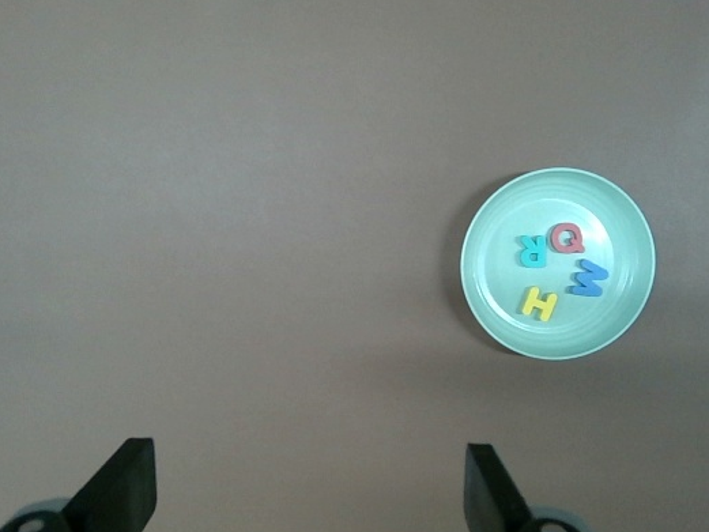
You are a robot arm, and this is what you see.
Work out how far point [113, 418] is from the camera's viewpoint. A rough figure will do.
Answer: Maybe 60 centimetres.
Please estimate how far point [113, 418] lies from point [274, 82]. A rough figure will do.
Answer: They're about 42 centimetres apart.
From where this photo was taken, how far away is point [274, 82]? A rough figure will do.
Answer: Its depth is about 57 centimetres.
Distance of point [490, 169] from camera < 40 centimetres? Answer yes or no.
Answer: No
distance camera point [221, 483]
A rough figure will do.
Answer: About 60 centimetres from the camera.
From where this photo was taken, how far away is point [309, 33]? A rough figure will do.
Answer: It's 56 centimetres away.
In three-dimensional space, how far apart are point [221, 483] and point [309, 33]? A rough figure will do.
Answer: Somewhere around 51 centimetres.
